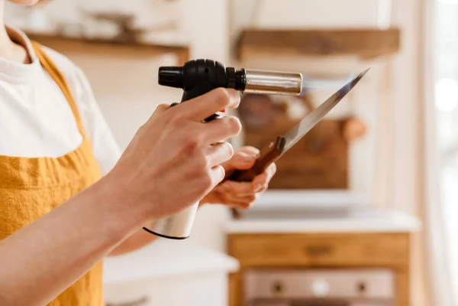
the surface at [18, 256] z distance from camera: 70.3 cm
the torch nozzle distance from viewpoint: 76.5 cm
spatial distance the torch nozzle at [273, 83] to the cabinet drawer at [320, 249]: 127.6 cm
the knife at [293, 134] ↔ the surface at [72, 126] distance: 35.2 cm
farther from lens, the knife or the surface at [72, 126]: the surface at [72, 126]
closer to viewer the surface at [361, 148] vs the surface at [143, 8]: the surface at [143, 8]
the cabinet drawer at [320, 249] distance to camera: 197.6 cm
